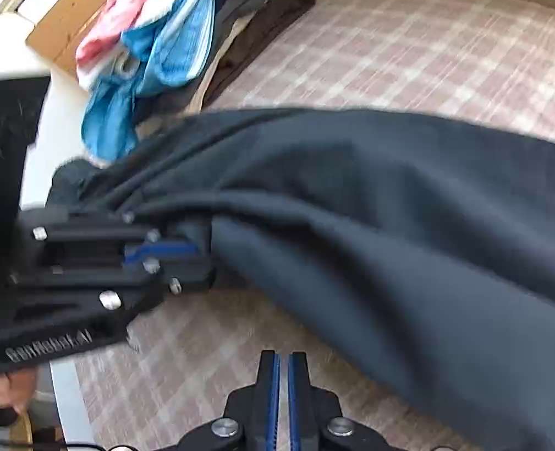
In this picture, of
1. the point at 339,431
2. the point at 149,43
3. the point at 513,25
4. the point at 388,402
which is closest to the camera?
the point at 339,431

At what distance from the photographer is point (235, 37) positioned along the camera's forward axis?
331mm

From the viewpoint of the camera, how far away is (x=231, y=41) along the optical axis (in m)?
0.332

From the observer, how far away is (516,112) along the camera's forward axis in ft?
0.564

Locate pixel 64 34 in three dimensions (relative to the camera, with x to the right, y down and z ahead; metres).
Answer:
(-0.377, -0.358, 0.450)

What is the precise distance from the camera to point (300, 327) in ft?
0.610

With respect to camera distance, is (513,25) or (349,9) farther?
(349,9)

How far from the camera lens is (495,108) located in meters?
0.181

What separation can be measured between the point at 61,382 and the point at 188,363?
207 millimetres

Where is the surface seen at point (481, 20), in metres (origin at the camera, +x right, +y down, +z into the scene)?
(0.176, -0.190, 0.221)

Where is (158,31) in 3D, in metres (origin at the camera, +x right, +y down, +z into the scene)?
(-0.112, -0.188, 0.272)

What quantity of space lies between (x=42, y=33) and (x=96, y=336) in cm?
61.7

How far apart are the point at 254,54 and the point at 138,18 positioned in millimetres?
141

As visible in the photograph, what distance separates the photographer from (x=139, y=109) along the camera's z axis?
316 mm

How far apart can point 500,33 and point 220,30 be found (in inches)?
10.13

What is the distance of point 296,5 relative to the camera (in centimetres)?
35.2

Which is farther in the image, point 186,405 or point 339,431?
point 186,405

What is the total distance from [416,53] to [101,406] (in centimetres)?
40.9

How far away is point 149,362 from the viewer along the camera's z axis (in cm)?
23.9

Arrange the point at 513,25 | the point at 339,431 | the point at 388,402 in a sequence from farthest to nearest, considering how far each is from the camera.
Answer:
the point at 513,25 → the point at 388,402 → the point at 339,431

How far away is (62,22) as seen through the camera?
436 millimetres

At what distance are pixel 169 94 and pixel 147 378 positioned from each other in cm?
25.6

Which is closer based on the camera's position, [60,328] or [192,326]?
[60,328]
